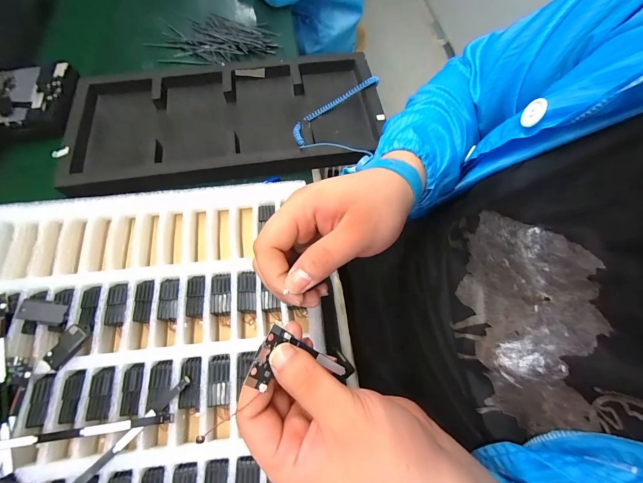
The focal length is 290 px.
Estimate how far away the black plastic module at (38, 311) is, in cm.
27.2
